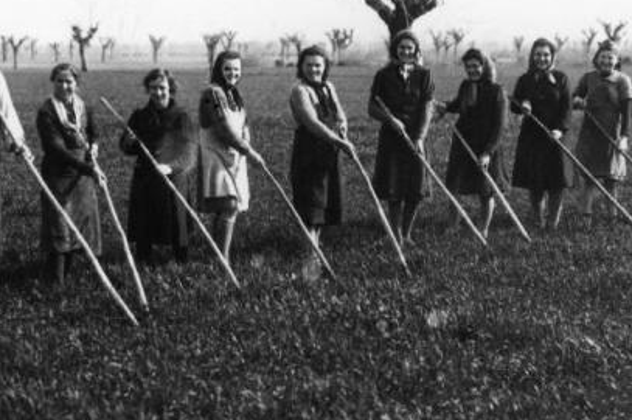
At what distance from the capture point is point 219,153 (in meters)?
8.49

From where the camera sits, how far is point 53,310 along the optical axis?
23.3 feet

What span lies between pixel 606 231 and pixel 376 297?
3.88 m

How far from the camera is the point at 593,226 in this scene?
10436 mm

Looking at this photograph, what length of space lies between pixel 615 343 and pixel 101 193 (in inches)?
324

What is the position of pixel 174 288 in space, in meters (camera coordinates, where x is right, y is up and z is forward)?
(-1.22, -0.68, 7.66)

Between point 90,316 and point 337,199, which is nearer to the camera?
point 90,316

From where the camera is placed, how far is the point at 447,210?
38.0 feet

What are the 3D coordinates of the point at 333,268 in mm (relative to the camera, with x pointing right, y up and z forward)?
(162, -556, 8506)

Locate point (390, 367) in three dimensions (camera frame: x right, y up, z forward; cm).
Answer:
(50, -106, 600)

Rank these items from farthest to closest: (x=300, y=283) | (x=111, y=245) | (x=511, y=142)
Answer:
(x=511, y=142) → (x=111, y=245) → (x=300, y=283)

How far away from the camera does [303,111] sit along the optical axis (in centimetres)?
852

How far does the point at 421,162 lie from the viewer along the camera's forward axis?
31.3 feet

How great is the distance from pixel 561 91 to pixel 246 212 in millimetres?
4089

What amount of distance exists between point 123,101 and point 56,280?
27966 millimetres

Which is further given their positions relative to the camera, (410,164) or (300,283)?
(410,164)

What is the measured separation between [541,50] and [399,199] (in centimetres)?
243

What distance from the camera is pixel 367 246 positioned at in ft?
30.7

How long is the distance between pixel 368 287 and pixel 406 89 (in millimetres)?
2685

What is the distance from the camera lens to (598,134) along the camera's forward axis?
11291mm

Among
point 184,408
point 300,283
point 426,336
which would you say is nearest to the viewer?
point 184,408

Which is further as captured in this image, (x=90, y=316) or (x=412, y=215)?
(x=412, y=215)

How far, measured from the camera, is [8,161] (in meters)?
15.2
